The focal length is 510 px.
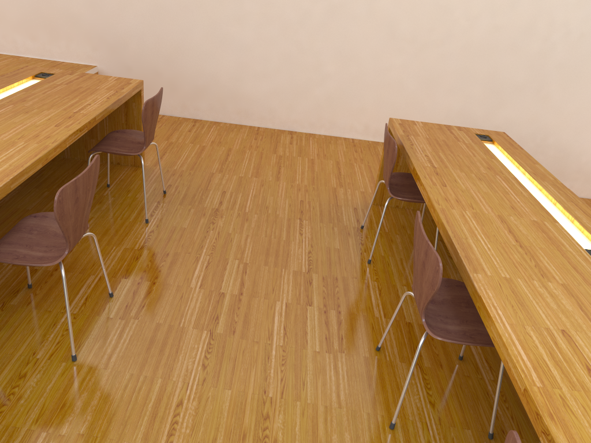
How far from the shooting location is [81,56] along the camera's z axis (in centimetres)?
454

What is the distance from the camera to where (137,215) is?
299 centimetres

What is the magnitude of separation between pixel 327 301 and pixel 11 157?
1498mm

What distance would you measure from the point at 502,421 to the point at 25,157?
212cm

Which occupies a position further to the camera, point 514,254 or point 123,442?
point 514,254

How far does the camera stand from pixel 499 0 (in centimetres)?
426

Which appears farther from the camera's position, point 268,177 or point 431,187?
point 268,177

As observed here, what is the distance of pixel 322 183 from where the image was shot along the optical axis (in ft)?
12.3

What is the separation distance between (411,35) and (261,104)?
1441 millimetres

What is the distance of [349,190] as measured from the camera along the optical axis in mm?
3702

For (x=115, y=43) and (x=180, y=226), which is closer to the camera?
(x=180, y=226)

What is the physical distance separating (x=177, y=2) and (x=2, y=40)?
161 cm

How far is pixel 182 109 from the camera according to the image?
473cm

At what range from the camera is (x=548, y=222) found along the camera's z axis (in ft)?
6.93

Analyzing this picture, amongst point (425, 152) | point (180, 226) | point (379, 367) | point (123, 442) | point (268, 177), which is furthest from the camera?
point (268, 177)

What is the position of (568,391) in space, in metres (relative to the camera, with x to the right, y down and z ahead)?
(0.65, 0.41, 1.23)

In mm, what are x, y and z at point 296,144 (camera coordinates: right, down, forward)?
(8, -673, 4470)

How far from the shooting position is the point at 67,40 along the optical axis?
4478mm

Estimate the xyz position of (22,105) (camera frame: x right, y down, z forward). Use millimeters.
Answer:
(-1397, -592, 2617)

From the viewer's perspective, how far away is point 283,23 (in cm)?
437

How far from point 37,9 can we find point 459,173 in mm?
3864

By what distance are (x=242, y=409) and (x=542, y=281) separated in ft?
3.65

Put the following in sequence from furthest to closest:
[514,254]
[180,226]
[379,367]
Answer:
[180,226] → [379,367] → [514,254]
